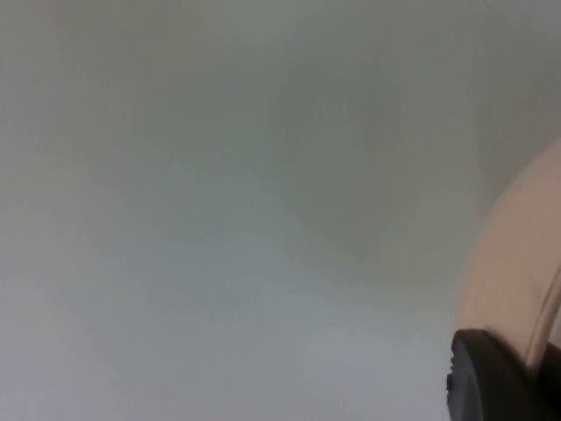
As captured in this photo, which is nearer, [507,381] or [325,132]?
[507,381]

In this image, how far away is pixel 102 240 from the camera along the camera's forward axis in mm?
228

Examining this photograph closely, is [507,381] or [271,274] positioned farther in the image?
[271,274]

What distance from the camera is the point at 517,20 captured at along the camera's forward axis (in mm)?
229

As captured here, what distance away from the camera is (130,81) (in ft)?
0.72

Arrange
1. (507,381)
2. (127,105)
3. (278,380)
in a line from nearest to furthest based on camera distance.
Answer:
(507,381) → (127,105) → (278,380)

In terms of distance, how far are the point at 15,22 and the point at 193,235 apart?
0.11m

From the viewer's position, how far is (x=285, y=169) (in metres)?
0.23

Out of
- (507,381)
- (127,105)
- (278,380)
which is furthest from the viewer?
(278,380)

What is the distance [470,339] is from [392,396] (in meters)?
0.15

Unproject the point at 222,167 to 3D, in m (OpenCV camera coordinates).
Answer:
(-0.026, -0.023, 0.227)

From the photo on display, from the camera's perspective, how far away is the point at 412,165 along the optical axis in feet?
0.77

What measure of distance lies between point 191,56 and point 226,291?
10.0 cm

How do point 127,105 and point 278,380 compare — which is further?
point 278,380

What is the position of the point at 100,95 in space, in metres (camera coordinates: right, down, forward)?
(-0.074, -0.051, 0.219)

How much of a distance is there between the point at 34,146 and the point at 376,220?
0.15 m

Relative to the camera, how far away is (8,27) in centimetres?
21.2

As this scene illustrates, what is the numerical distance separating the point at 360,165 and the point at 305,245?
0.138 feet

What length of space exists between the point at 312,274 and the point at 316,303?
0.044 ft

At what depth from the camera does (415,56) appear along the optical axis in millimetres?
228

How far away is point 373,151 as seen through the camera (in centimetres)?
23.2

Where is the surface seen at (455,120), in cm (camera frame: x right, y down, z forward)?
(7.4, -4.3, 23.3)

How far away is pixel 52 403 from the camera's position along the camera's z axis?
9.29 inches
